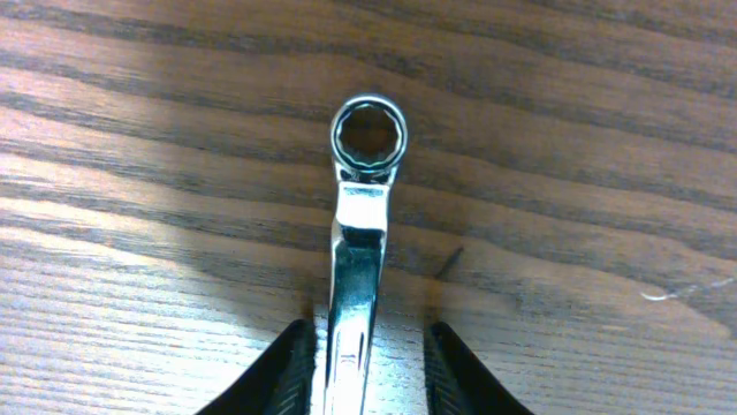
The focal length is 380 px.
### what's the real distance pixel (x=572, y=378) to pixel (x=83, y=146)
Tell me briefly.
Measured point to point, pixel (x=572, y=378) and pixel (x=83, y=146) are 13.8 centimeters apart.

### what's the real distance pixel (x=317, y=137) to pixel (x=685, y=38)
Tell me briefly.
Measured point to point, pixel (x=317, y=137) and pixel (x=685, y=38) are 8.0 centimeters apart.

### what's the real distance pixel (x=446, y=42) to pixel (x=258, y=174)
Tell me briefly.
Measured point to point, pixel (x=446, y=42) and pixel (x=258, y=174) are 5.0 centimeters apart.

